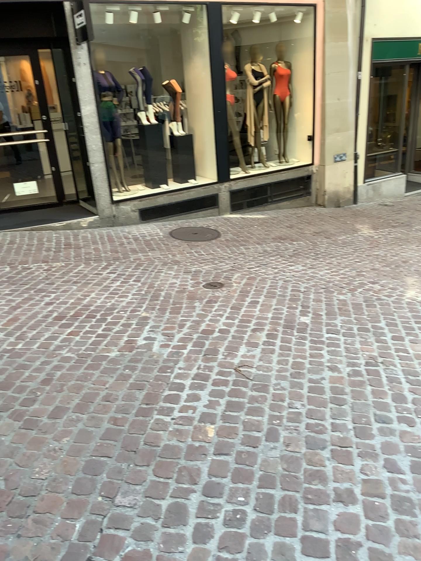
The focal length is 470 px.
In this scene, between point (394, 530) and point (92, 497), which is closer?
point (394, 530)

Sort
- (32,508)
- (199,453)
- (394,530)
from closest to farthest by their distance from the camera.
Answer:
1. (394,530)
2. (32,508)
3. (199,453)

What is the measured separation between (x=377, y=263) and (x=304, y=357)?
2.40m

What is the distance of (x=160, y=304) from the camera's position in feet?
12.3

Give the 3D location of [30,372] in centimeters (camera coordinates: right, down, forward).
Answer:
(-105, 54, 271)

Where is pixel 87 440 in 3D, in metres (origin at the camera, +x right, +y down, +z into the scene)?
(-0.57, 0.75, 2.17)

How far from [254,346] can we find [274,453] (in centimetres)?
102

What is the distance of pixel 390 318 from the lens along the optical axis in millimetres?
3463

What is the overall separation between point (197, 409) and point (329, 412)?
66cm

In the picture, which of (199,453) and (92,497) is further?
(199,453)

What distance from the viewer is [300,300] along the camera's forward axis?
3816 mm

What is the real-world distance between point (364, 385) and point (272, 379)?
501 mm

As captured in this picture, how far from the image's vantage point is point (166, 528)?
1729mm

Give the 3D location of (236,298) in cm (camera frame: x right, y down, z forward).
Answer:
(21, 16, 388)

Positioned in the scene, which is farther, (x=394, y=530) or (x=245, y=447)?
(x=245, y=447)

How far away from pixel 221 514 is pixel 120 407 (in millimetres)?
834

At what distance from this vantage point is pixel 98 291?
4.05m

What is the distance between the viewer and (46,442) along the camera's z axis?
2154mm

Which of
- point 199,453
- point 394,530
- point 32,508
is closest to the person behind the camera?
point 394,530

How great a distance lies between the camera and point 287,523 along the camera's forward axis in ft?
5.63

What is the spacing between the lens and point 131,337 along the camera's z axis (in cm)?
315

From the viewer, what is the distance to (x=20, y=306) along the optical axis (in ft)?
12.2

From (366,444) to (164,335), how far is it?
5.01 ft
